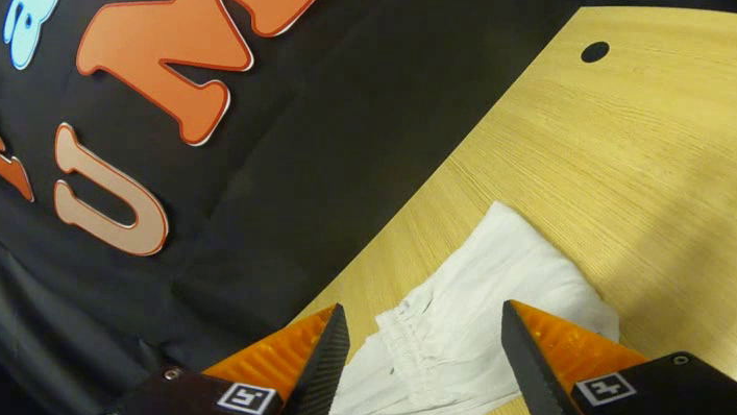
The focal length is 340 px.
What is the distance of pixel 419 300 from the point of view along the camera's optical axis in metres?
0.471

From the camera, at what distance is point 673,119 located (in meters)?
0.240

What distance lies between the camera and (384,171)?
61.9 centimetres

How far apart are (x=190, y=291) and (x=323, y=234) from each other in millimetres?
384

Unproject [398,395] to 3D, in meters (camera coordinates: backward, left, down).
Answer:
(-0.393, -0.033, 0.286)

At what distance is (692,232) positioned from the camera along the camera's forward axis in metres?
0.191

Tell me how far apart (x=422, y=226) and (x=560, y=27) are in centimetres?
49.8

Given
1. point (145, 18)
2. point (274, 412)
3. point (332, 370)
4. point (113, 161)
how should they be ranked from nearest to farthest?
point (274, 412) < point (332, 370) < point (145, 18) < point (113, 161)

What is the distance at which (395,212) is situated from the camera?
0.697 m

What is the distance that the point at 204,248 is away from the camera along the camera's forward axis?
2.198 ft

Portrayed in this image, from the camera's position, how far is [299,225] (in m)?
0.677

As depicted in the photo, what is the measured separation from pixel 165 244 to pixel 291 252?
0.285 meters

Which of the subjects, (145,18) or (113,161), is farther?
(113,161)

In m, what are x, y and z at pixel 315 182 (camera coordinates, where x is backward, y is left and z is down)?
(-0.608, 0.095, -0.050)

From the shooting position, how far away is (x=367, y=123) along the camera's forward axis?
21.52 inches

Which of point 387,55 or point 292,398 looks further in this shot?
point 387,55

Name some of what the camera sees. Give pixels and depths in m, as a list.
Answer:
- trousers [473, 303]: 0.374 m

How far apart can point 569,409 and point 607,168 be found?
34.4cm
